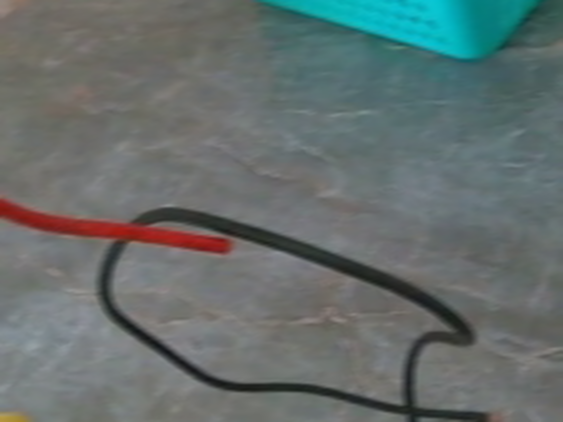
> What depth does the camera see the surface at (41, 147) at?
about 505 millimeters
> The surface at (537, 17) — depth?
about 396 millimeters
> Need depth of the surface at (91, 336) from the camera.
about 387 millimeters
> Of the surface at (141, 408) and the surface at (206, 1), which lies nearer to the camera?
the surface at (141, 408)
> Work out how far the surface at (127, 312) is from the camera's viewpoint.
about 387 millimeters
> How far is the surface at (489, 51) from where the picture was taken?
about 384 millimeters
